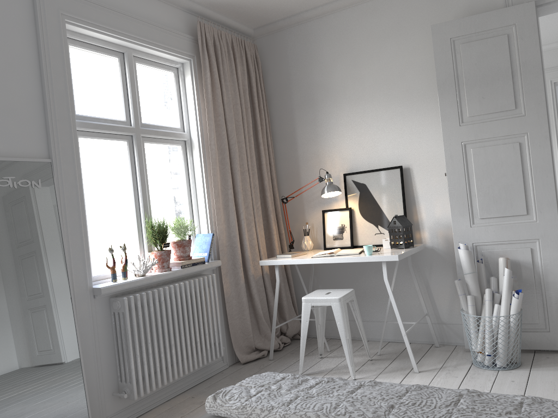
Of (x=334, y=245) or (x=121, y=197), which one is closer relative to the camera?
(x=121, y=197)

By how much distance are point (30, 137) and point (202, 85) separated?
1519 mm

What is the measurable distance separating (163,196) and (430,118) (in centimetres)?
207

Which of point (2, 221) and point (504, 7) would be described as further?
point (504, 7)

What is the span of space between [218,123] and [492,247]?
2190 mm

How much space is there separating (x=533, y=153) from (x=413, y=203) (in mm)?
898

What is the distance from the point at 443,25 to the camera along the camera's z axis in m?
3.42

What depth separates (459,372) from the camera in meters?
3.08

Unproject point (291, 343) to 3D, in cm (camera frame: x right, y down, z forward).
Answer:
(11, 117, 413)

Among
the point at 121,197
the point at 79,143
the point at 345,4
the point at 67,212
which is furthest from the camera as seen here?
the point at 345,4

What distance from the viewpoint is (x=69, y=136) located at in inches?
106

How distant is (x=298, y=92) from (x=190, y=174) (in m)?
1.25

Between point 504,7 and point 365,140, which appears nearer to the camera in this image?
point 504,7

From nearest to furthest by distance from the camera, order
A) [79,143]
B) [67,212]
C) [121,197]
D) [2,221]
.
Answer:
1. [2,221]
2. [67,212]
3. [79,143]
4. [121,197]

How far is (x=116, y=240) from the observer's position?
3085 mm

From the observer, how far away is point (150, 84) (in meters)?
3.46

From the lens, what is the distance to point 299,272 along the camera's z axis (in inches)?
154

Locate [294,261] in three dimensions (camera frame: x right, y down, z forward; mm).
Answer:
(114, 398, 3540)

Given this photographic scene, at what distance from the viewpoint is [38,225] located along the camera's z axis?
248 centimetres

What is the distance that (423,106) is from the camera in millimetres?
3665

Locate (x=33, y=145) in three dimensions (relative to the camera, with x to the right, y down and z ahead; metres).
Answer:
(-1.29, -0.32, 2.54)

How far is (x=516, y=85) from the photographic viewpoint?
3.27 m

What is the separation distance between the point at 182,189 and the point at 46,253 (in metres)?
1.31
